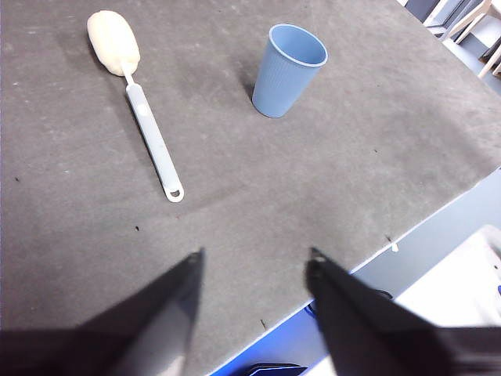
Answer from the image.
Prompt: Confirm or deny: the light blue cup is wider than 4 centimetres.
Response: Yes

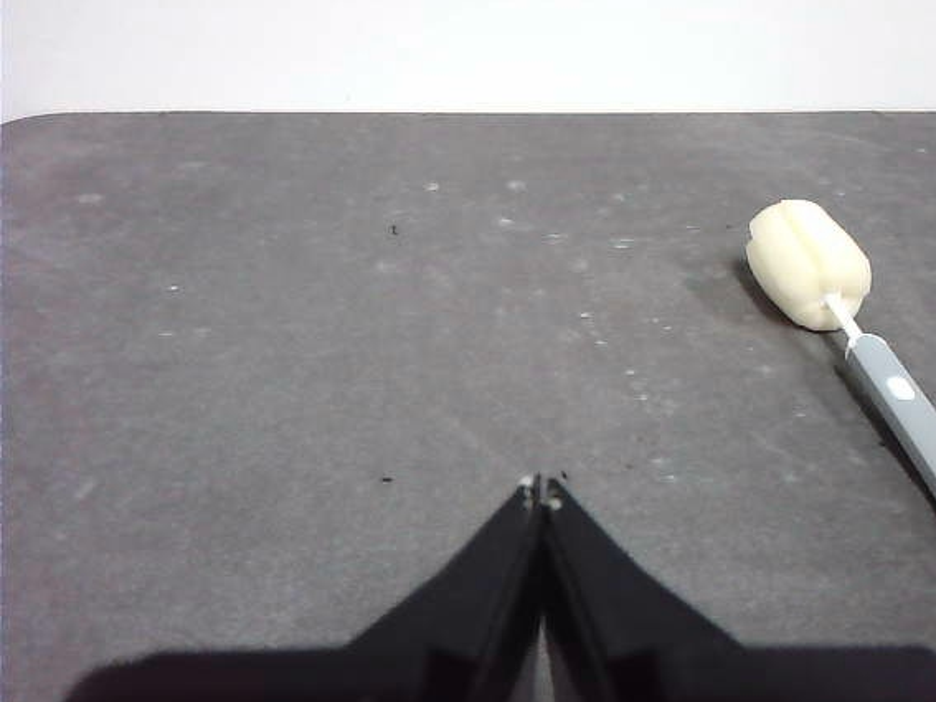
Prompt: Confirm or deny: the sponge is wider than 7 centimetres.
Response: No

